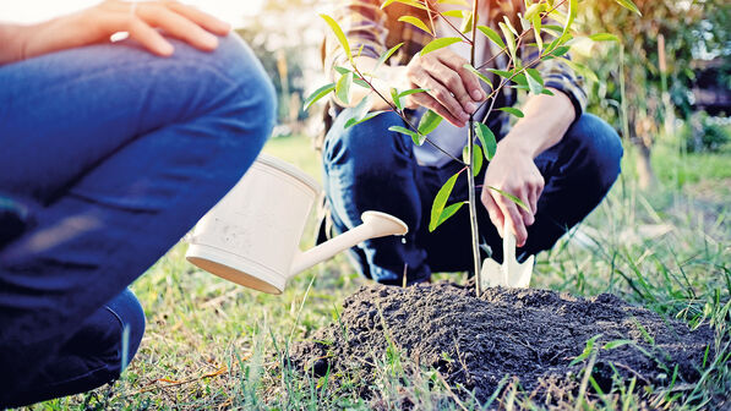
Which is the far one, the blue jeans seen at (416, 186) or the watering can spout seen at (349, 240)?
blue jeans
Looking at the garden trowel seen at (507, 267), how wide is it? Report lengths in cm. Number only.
7.8
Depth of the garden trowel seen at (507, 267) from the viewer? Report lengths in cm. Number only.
155.6
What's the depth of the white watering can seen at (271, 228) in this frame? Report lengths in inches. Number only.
59.8
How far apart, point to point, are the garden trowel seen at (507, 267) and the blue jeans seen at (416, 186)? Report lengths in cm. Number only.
29.9
